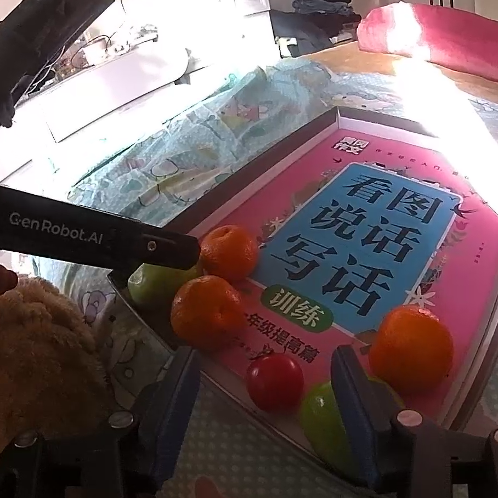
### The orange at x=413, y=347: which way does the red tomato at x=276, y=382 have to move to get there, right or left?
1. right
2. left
1

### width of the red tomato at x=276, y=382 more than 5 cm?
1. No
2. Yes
1

